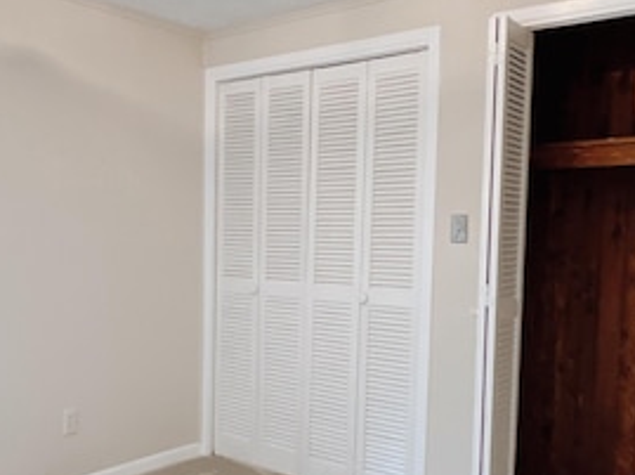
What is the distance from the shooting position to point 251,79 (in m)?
3.97

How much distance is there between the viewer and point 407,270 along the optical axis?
3.48m

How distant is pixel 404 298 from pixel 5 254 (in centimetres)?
181

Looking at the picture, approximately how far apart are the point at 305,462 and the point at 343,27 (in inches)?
85.3

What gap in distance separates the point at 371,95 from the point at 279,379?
4.98 feet

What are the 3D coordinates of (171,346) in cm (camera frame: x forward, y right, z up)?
(396, -81, -60)

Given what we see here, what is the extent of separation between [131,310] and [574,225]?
2.23m

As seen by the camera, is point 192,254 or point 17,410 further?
point 192,254

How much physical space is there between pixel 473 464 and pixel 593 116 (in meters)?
1.76

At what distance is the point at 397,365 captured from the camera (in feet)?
11.5

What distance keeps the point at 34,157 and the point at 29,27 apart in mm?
569

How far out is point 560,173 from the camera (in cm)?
380

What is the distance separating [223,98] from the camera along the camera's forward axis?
409 centimetres

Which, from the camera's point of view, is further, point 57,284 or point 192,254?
point 192,254

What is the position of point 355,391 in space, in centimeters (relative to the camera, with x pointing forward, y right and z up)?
(363, 17, -76)

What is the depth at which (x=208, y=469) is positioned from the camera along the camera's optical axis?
12.8 ft

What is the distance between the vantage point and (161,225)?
3.88 m

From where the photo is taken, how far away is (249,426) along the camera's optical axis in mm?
4002

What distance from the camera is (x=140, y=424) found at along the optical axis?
3.78 meters

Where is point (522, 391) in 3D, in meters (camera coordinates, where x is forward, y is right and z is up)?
(3.88, 1.03, -0.79)

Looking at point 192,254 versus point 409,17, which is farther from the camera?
point 192,254
